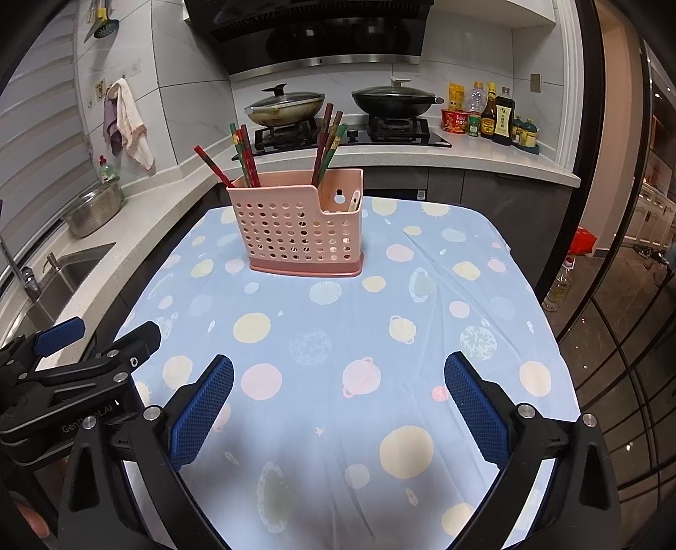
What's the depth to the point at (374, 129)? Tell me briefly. The point at (374, 129) is at a depth of 0.869 m.
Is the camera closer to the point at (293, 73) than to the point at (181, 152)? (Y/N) N
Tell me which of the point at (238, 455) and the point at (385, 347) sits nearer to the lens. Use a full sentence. Of the point at (385, 347) and the point at (238, 455), the one nearer the lens is the point at (238, 455).
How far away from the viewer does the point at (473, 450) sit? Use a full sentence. From the viewpoint of this photo, the point at (473, 450) is 0.192 m away.
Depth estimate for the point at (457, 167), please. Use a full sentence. Measured from the camera, the point at (457, 167) is 0.674 m away.
